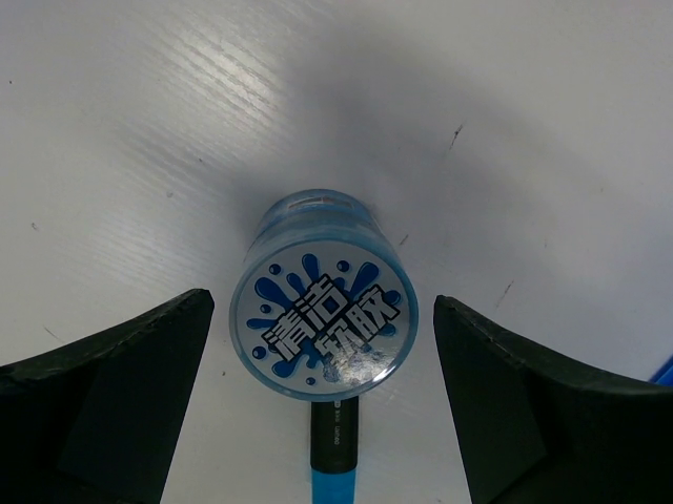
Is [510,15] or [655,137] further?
[655,137]

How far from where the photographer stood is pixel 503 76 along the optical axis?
180 millimetres

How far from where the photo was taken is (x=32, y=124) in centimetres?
17.3

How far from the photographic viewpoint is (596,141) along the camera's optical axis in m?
0.19

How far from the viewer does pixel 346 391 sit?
14.8cm

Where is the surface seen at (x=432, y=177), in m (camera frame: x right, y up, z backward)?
(0.045, 0.036, -0.193)

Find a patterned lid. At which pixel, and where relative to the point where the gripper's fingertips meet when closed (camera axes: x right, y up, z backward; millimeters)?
(323, 309), offset (2, -1, 13)

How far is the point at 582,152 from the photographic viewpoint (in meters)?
0.19

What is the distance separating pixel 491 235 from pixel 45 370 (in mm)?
187

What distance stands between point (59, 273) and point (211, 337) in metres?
0.08

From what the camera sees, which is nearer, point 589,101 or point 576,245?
point 589,101

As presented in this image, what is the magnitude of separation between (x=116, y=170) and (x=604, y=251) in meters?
0.24

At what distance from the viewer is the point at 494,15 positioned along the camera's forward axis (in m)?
0.17

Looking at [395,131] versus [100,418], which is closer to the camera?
[100,418]

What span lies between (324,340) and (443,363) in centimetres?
4.0

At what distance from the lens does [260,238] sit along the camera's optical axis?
0.501 ft

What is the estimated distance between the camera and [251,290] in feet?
0.43

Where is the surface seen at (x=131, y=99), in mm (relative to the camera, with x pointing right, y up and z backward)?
(-86, 66, -173)
